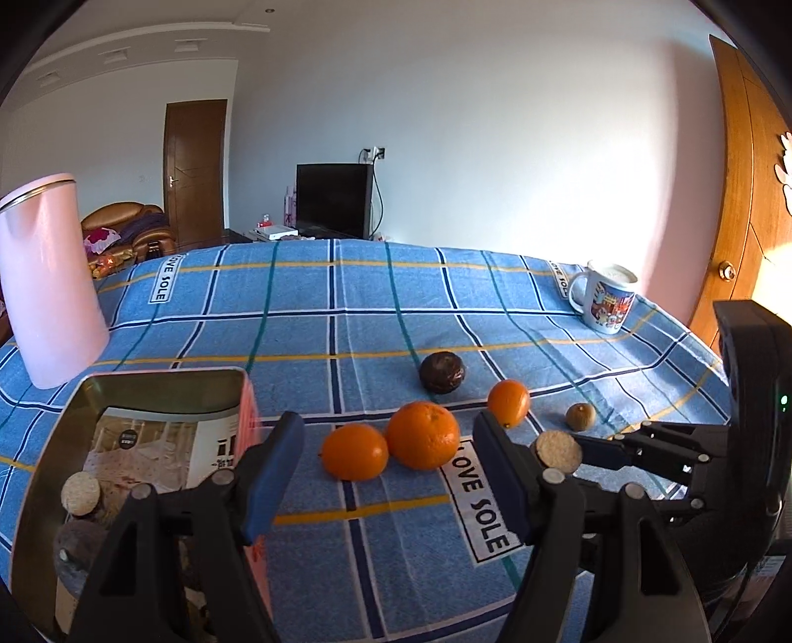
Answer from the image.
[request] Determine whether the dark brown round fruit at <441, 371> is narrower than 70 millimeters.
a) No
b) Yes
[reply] b) Yes
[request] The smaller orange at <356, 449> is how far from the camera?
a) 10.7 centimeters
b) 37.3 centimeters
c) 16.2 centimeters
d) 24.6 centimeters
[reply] c) 16.2 centimeters
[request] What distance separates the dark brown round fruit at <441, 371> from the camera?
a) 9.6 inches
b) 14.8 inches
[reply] a) 9.6 inches
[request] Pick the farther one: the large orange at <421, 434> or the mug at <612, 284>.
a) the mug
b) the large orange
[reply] a) the mug
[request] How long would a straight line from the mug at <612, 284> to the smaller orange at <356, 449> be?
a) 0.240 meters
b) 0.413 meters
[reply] b) 0.413 meters
